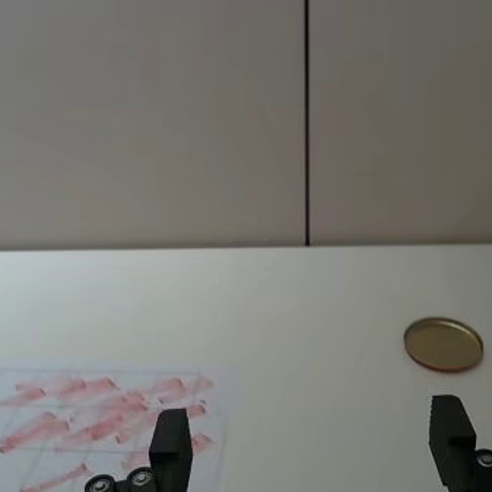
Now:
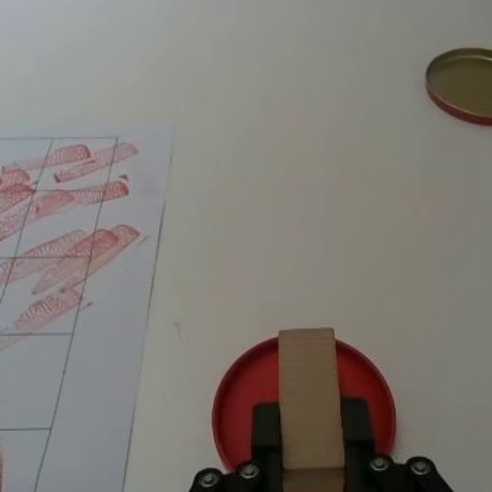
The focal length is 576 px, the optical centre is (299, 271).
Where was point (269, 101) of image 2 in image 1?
[298, 352]
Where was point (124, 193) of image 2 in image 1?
[203, 412]
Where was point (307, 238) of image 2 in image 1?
[317, 448]
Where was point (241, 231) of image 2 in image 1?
[276, 441]
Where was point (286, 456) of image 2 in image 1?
out of view
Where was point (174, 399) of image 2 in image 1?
out of view
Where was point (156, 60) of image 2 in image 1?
[226, 320]
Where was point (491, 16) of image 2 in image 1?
[453, 292]
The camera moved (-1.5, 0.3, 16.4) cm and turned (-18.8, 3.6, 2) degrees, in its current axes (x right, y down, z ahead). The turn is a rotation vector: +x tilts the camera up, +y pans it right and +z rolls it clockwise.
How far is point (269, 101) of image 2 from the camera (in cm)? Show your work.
In image 1: (298, 352)
Lens distortion: small
Corrected for the turn = (298, 352) rotated by (18.8, -3.6, -2) degrees = (261, 162)
Disparity in y = 162 - 101 = 61 px
Pixels from centre = 162 - 271 = -109 px
Depth = (focal length * move down - pixels from centre * move ahead) / disparity = (576 * 0.3 - (-109) * 16.4) / 61 = (172.8 - (-1787.6)) / 61 = 1960.4 / 61 = 32.1 cm
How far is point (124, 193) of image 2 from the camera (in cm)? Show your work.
In image 1: (203, 412)
Lens distortion: small
Corrected for the turn = (203, 412) rotated by (18.8, -3.6, -2) degrees = (170, 224)
Disparity in x = 170 - 124 = 46 px
Pixels from centre = 170 - 299 = -129 px
Depth = (focal length * move right - pixels from centre * move ahead) / disparity = (576 * (-1.5) - (-129) * 16.4) / 46 = (-864 - (-2115.6)) / 46 = 1251.6 / 46 = 27.2 cm
